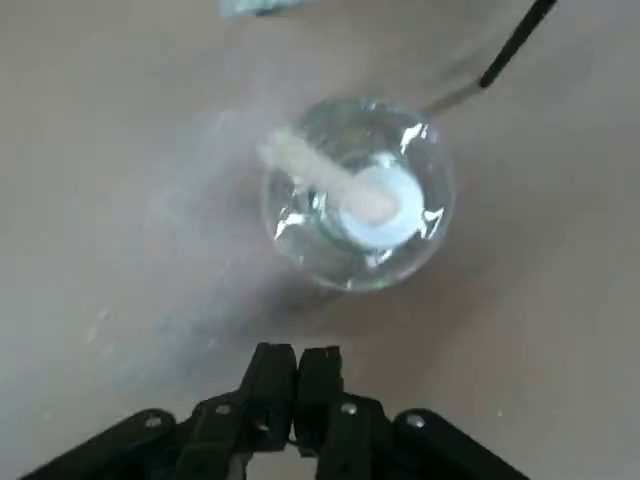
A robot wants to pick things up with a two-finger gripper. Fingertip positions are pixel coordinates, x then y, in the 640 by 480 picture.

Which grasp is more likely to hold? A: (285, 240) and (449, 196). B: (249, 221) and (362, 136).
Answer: A

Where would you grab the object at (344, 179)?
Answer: [[301, 237], [406, 143]]

